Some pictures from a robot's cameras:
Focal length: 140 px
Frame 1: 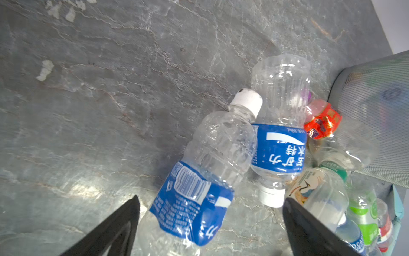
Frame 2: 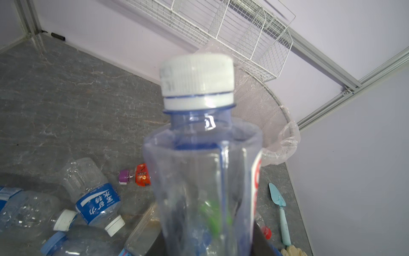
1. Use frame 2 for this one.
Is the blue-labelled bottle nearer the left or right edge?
Left
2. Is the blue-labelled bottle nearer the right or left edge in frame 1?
Right
